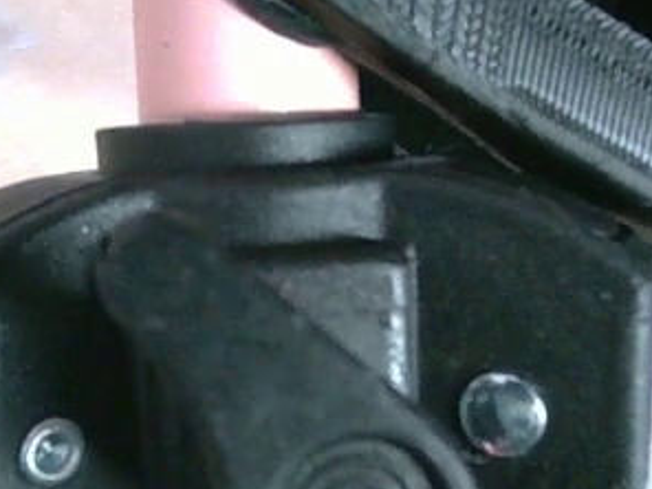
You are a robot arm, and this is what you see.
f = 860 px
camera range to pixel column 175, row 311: 5.7 centimetres
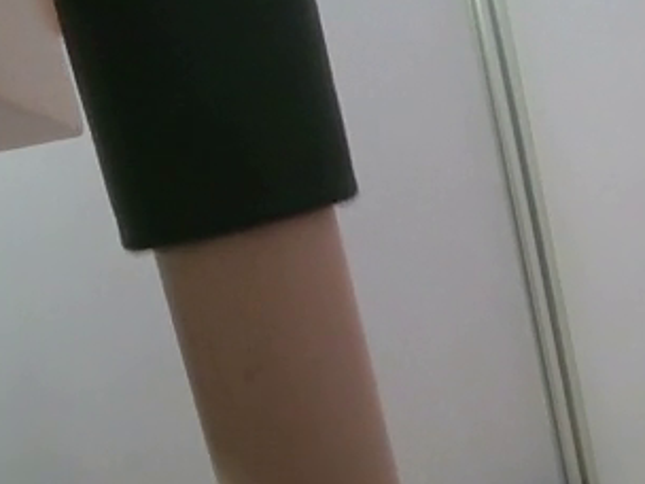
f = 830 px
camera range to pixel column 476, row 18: 82.7 centimetres
